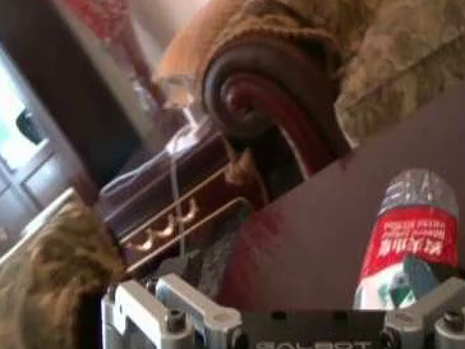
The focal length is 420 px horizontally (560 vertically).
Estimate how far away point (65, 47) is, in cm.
214.8
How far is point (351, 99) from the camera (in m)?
0.985
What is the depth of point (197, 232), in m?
1.382
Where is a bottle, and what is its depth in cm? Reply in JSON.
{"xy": [415, 221], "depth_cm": 33.2}
